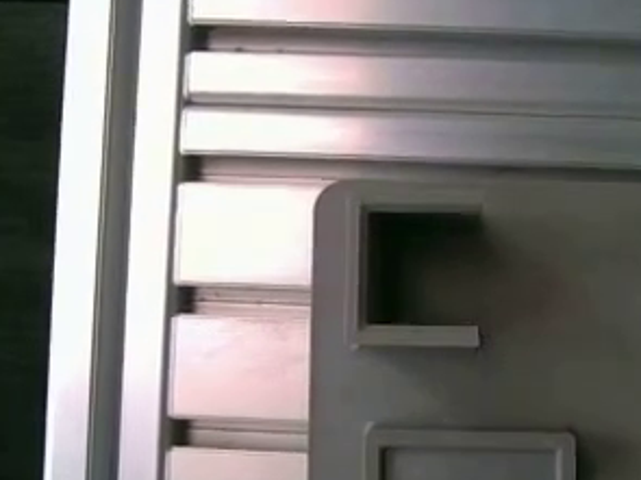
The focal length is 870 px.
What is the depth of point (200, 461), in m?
0.258
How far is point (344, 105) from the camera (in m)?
0.263
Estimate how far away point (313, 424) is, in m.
0.250
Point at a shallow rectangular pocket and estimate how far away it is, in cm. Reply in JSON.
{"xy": [470, 461], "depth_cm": 23.8}
